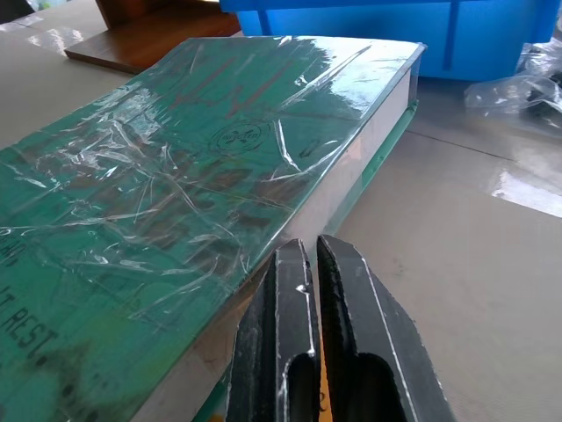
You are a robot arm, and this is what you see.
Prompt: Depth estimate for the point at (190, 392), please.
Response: Estimated at 8.8 centimeters.

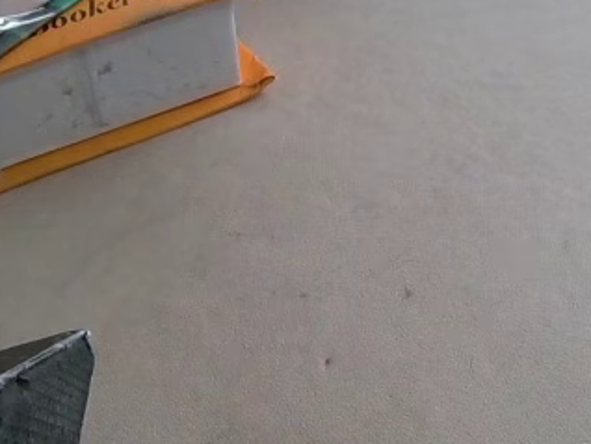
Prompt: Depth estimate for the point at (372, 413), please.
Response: Estimated at 13.6 centimeters.

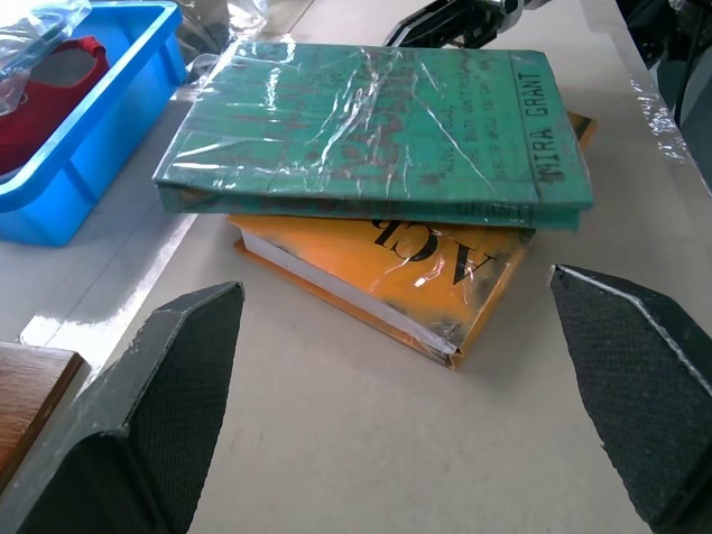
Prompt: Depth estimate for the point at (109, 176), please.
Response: Estimated at 32.9 centimeters.

